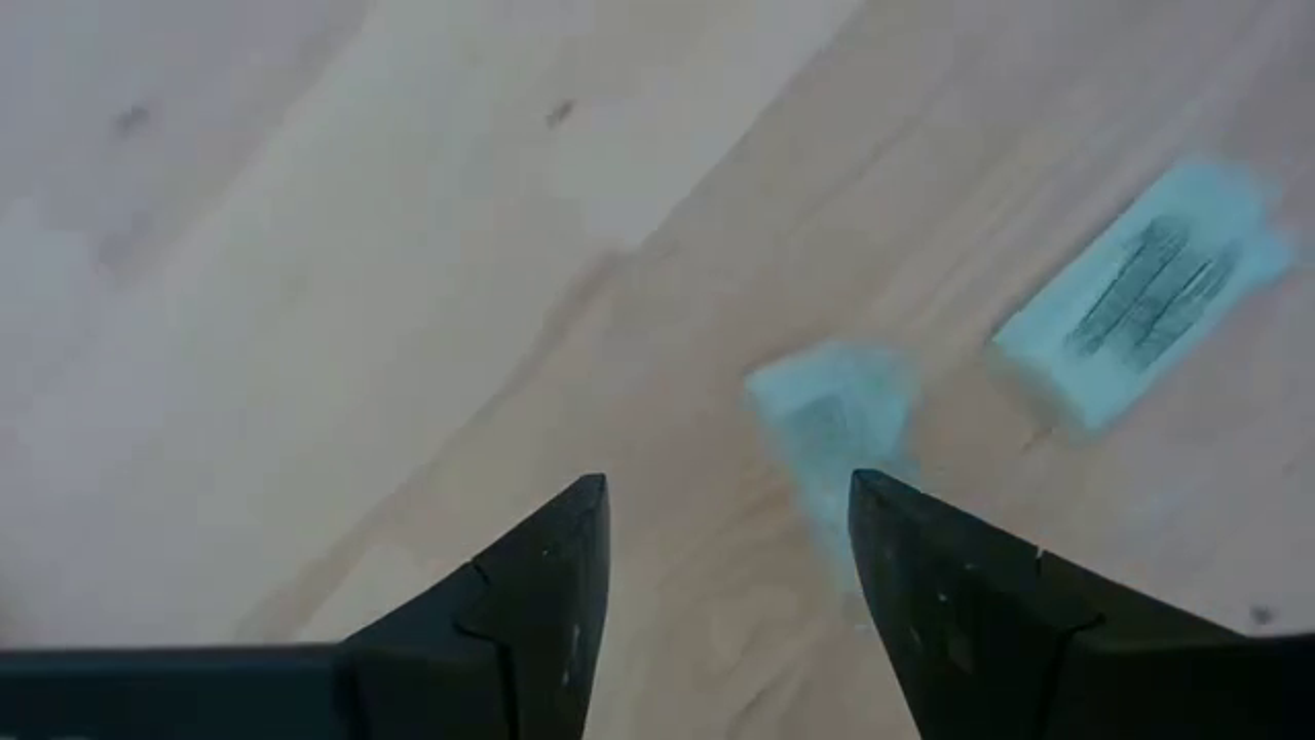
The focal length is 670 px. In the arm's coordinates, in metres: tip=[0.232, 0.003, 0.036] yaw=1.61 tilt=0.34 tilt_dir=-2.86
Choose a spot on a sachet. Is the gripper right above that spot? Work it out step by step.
Sachet: pixel (827, 418)
Where the gripper would land: (724, 453)
Offset right in the image ≈ 0.023 m
Offset up in the image ≈ 0.008 m
Image right, in the arm's axes = (cos(yaw), sin(yaw)) = (cos(1.61), sin(1.61)) = (-0.039, 0.999)
Image up, in the arm's axes = (-sin(yaw), cos(yaw)) = (-0.999, -0.039)
Move = offset right · image right + offset up · image up = 0.023 · (-0.039, 0.999) + 0.008 · (-0.999, -0.039) = (-0.009, 0.023) m
Goal = tip + move = (0.232, 0.003) + (-0.009, 0.023) = (0.223, 0.026) m
Distance to move = √((-0.009)² + 0.023²) = 0.025 m
Lined up (within 0.02 m)? 0.025 ≥ 0.02, so no
